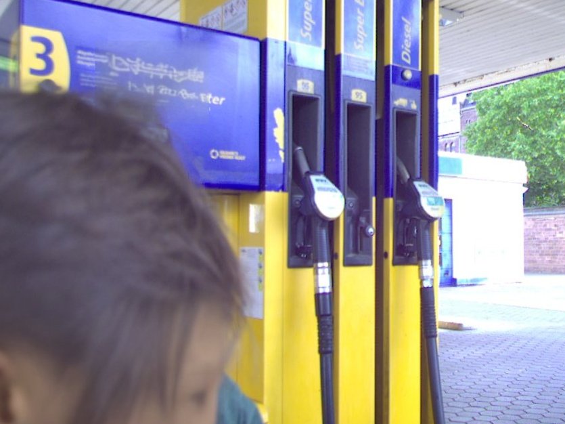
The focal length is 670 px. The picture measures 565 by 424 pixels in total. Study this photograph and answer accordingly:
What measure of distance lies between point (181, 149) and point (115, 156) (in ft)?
0.39

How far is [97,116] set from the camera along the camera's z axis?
4.17 ft

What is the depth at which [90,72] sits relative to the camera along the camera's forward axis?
4.21 feet

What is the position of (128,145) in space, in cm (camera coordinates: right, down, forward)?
(-28, -12, 129)

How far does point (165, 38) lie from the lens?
1370 millimetres

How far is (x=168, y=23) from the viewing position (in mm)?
1345

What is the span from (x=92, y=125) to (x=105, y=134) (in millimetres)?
31

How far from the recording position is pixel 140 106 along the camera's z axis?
131 centimetres

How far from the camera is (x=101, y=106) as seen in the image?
1280 millimetres

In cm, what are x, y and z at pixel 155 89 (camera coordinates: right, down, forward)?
(-24, -22, 133)

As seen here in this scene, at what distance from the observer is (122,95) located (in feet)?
4.27

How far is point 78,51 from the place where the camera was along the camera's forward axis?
128 cm

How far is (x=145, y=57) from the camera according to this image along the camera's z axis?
1.33 m

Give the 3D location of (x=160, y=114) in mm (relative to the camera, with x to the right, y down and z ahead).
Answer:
(-224, -175, 1312)
